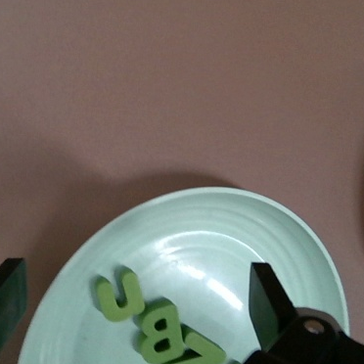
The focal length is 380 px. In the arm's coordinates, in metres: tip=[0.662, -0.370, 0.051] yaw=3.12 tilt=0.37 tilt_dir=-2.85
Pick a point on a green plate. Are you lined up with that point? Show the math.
Green plate: pixel (278, 230)
Spot straight below the gripper: (116, 254)
Offset right in the picture ≈ 0.101 m
Offset up in the picture ≈ 0.004 m
Picture right, in the arm's axes = (cos(yaw), sin(yaw)) = (cos(3.12), sin(3.12)) = (-1.000, 0.022)
Picture up, in the arm's axes = (-sin(yaw), cos(yaw)) = (-0.022, -1.000)
Move = offset right × picture right + offset up × picture up = 0.101 × (-1.000, 0.022) + 0.004 × (-0.022, -1.000) = (-0.101, -0.002) m
Goal = tip + move = (0.662, -0.370) + (-0.101, -0.002) = (0.561, -0.372) m
Distance to move = √((-0.101)² + (-0.002)²) = 0.101 m
Lined up (within 0.02 m)? 0.101 ≥ 0.02, so no
